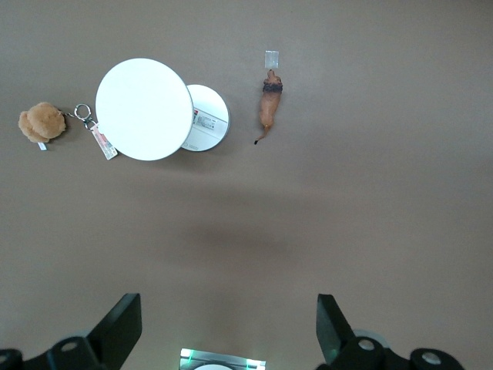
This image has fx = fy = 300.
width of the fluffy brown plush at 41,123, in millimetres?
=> Edge to edge, the fluffy brown plush at 41,123 spans 75 millimeters.
